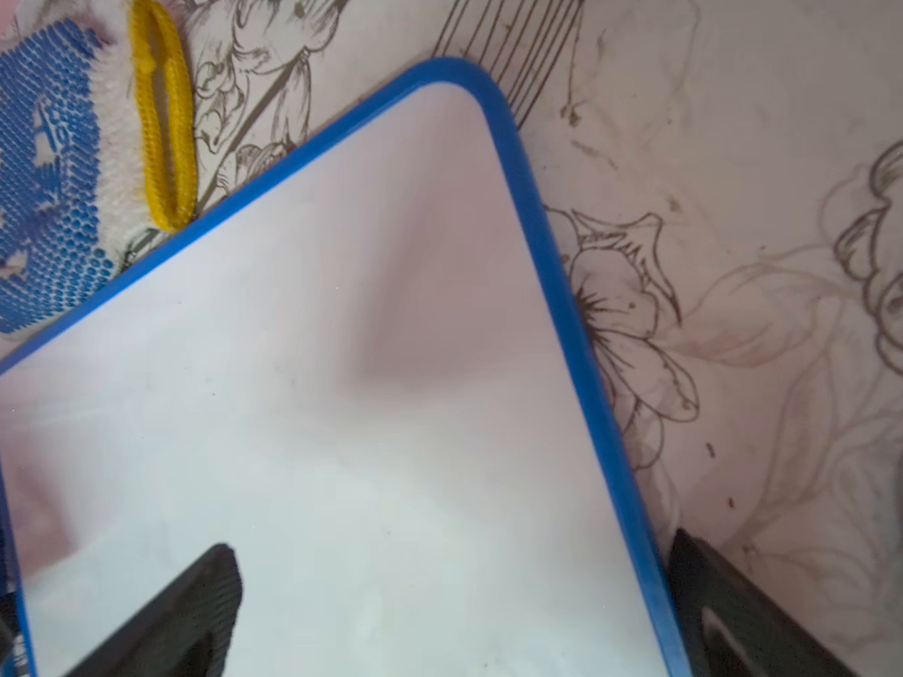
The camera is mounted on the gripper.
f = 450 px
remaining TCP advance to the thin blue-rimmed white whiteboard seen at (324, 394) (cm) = 5
